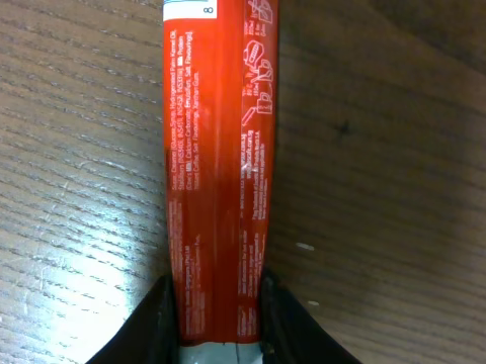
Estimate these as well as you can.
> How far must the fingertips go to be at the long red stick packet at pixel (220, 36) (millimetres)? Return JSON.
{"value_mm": 71}
